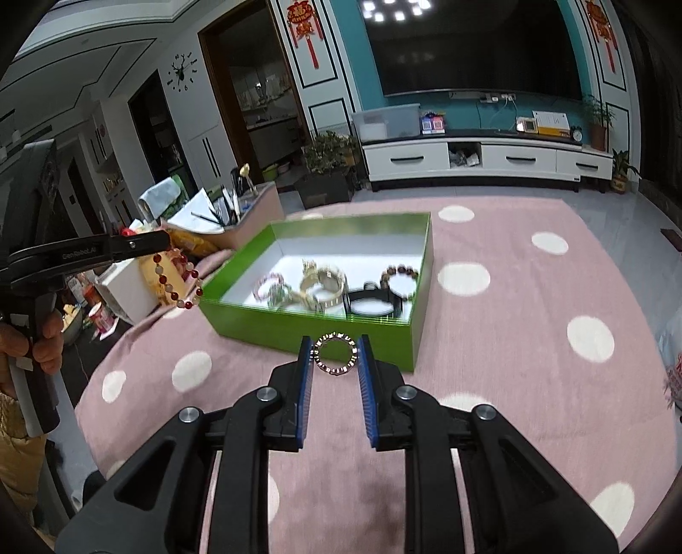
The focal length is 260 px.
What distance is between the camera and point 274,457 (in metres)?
0.192

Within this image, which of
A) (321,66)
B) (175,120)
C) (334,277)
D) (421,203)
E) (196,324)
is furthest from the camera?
(175,120)

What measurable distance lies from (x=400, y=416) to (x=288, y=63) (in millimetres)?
2456

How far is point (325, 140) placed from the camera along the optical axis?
1840 millimetres

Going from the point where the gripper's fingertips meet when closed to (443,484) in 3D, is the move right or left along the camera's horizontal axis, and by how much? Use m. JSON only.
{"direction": "right", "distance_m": 0.023}

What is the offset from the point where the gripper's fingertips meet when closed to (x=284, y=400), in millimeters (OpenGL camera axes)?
(-19, -5, 49)

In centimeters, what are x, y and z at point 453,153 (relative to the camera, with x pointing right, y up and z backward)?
(81.7, 87.1, -157.4)

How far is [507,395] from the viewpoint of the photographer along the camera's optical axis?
0.181 meters

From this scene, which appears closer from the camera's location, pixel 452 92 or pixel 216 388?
pixel 216 388

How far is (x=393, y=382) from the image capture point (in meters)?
0.089

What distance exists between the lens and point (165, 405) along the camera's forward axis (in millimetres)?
257

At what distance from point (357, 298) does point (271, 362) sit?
0.427ft

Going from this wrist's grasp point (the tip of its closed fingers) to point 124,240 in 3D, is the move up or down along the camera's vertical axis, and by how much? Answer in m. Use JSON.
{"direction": "up", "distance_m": 0.064}

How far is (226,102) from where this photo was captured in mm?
2102

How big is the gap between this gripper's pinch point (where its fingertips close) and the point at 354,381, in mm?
134

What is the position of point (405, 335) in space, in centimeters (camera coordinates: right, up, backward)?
(5.4, -4.6, -20.0)

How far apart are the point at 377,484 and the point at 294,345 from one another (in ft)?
0.545

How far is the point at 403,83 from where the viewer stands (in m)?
1.507

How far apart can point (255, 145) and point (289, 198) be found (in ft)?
3.739

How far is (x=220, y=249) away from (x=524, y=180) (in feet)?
6.341

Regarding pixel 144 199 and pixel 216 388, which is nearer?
pixel 216 388

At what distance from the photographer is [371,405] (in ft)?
0.252

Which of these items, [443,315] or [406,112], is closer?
[443,315]

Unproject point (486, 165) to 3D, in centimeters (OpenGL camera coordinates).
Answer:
(101.8, 75.9, -147.2)

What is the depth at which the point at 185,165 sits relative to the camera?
8.810 feet

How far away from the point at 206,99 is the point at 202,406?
9.680 ft

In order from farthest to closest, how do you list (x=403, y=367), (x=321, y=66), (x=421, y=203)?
1. (x=321, y=66)
2. (x=421, y=203)
3. (x=403, y=367)
